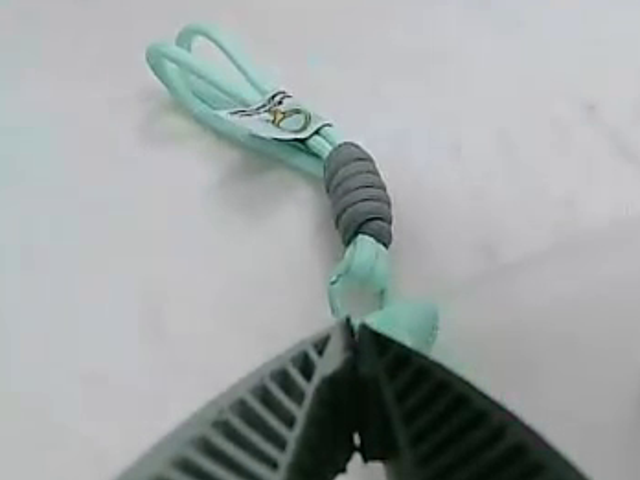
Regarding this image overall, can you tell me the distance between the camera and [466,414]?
0.353ft

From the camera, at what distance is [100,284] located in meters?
0.292

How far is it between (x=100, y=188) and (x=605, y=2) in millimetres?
199

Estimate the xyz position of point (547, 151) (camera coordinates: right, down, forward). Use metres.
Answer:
(0.073, -0.028, 0.260)

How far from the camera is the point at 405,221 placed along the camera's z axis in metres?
0.263

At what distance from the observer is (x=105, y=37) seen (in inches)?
14.79

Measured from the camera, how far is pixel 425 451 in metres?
0.103

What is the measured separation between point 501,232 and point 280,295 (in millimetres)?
71

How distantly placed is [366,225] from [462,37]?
97 millimetres

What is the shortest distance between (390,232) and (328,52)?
10.2cm

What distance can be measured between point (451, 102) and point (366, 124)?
3.1cm

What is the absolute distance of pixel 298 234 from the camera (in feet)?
0.901

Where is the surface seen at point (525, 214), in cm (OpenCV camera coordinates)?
(6.3, -0.8, 24.9)

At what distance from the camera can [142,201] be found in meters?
0.308

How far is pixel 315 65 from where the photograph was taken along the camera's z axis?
0.320 meters

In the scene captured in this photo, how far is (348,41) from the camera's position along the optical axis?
1.055ft

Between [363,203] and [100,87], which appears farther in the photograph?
[100,87]

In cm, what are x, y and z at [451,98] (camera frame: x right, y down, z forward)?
(4.6, -5.0, 28.7)

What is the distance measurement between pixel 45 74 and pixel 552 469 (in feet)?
1.079

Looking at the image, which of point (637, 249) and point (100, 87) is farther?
point (100, 87)

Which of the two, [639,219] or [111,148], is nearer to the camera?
[639,219]
